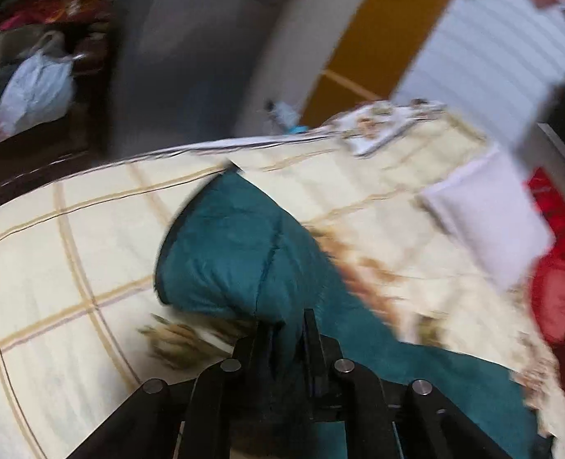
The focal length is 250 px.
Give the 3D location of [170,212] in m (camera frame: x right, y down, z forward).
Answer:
(-0.103, -0.017, 0.217)

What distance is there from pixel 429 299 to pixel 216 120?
1.16 meters

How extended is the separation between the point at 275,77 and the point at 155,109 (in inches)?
26.05

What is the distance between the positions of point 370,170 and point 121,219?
439mm

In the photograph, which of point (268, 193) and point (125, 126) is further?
point (125, 126)

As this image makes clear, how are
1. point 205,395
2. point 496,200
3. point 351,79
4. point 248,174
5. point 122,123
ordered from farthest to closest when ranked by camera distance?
point 351,79, point 122,123, point 496,200, point 248,174, point 205,395

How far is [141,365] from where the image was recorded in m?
0.12

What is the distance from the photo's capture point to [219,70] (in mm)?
863

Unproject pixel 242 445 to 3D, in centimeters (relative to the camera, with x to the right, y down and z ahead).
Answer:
(-2.5, 12.4, 10.6)

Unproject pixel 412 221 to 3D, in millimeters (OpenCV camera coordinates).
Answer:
(241, -20, 429)

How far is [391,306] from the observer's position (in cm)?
24.3

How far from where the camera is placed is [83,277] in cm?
13.9

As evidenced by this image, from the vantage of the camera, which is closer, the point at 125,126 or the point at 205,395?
the point at 205,395

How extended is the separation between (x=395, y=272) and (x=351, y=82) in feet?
3.11

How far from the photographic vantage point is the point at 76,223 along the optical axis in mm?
164

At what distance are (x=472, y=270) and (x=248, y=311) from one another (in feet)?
1.54

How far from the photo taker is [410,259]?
32.0cm

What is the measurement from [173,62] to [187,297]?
0.90 metres

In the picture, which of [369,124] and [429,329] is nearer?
[429,329]

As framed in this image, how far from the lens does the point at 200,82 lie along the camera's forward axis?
85.5 cm

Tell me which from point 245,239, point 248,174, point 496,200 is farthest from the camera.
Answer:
point 496,200

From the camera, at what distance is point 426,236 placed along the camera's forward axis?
0.41 m

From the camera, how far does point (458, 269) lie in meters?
0.35
